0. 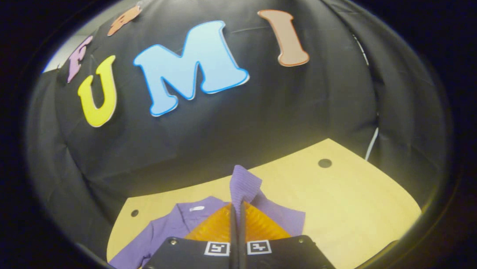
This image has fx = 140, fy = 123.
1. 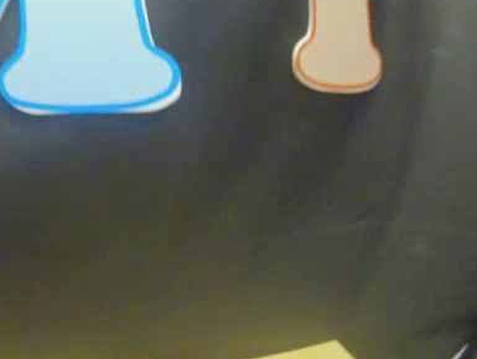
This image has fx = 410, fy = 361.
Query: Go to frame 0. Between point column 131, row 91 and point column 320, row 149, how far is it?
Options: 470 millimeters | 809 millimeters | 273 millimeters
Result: 809 millimeters
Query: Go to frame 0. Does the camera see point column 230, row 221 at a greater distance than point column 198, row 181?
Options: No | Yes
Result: No
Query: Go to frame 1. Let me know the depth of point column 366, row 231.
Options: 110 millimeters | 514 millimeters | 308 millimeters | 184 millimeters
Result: 514 millimeters
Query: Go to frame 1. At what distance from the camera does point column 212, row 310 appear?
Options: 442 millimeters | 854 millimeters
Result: 442 millimeters
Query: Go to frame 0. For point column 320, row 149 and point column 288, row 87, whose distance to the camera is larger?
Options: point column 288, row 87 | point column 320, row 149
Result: point column 320, row 149
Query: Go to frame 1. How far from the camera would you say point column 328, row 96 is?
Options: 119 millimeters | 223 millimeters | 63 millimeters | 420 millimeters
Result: 420 millimeters
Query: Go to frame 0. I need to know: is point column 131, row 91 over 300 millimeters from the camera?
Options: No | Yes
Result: Yes
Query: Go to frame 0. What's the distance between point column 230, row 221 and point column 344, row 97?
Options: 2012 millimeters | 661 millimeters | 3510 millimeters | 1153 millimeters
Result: 661 millimeters
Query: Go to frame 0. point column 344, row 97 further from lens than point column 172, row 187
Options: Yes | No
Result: No
